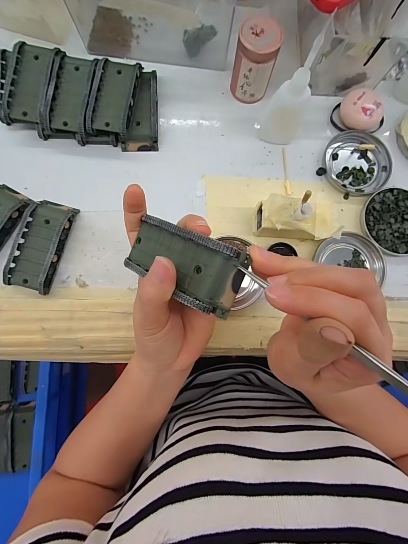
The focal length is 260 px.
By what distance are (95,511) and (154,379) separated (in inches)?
5.91

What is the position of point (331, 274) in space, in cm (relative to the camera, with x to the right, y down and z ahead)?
(6.7, 0.1, 13.5)

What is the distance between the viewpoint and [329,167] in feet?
1.002

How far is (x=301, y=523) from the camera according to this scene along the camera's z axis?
0.523ft

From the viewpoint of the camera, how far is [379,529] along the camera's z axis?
15.4 cm

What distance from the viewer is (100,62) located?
0.924 ft

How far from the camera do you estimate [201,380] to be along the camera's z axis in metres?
0.409

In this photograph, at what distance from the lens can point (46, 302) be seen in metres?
0.268

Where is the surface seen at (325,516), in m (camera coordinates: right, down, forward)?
(0.077, 0.155, 0.163)

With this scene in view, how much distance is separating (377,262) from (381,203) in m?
0.068

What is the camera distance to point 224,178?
0.988 feet

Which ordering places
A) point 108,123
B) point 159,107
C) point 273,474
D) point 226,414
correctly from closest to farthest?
point 273,474
point 226,414
point 108,123
point 159,107

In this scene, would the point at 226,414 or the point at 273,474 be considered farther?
the point at 226,414

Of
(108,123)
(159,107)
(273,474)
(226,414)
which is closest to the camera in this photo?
(273,474)

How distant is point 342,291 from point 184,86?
318 mm

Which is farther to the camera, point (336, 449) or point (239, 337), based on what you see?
point (239, 337)

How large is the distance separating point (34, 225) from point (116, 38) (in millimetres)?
253

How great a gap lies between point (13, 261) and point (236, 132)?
0.288 meters

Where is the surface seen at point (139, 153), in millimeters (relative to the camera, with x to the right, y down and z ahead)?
(-76, -140, 301)

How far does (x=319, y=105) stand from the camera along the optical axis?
12.48 inches

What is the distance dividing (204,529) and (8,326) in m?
0.248

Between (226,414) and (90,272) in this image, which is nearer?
(226,414)

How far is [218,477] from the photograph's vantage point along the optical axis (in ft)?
0.577
